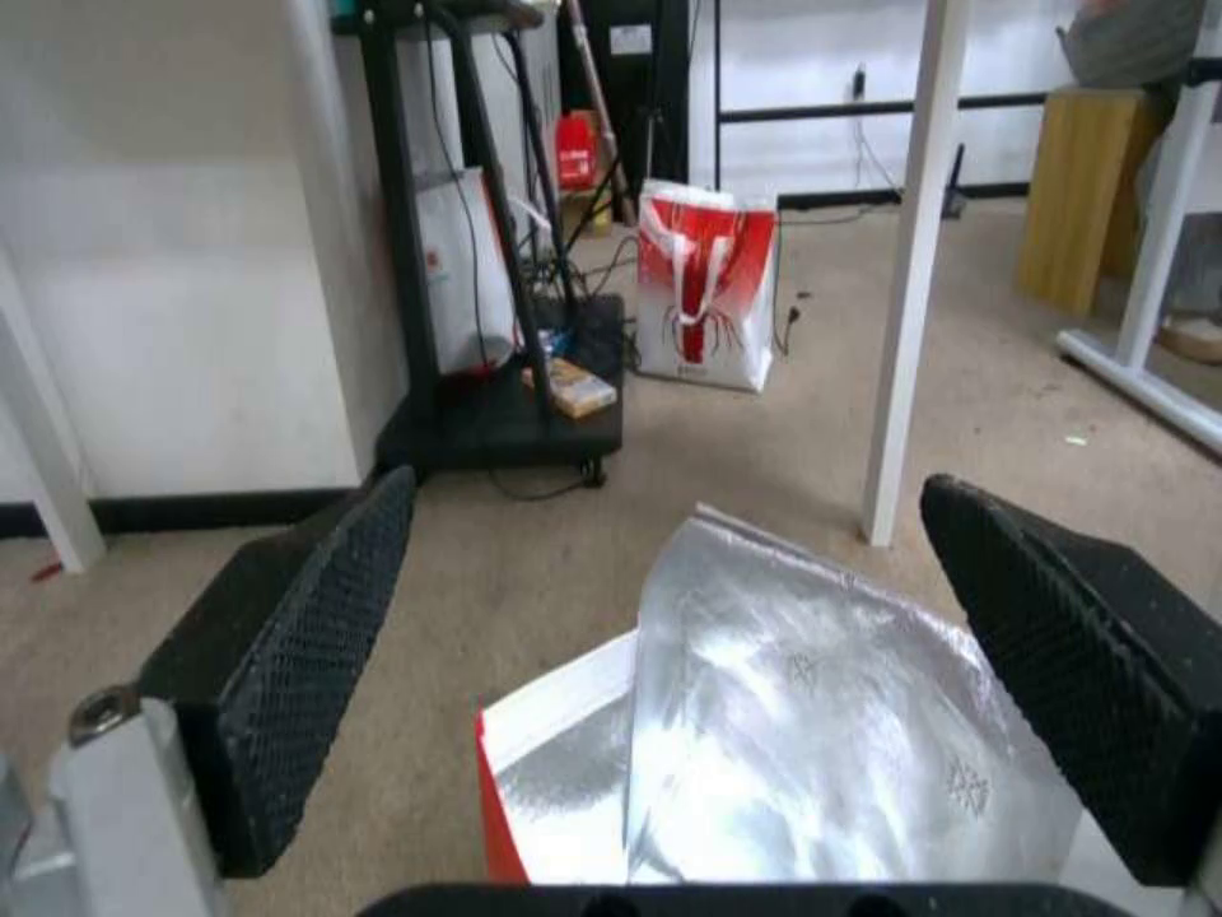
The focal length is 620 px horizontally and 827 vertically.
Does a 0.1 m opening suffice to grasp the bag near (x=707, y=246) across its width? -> nope
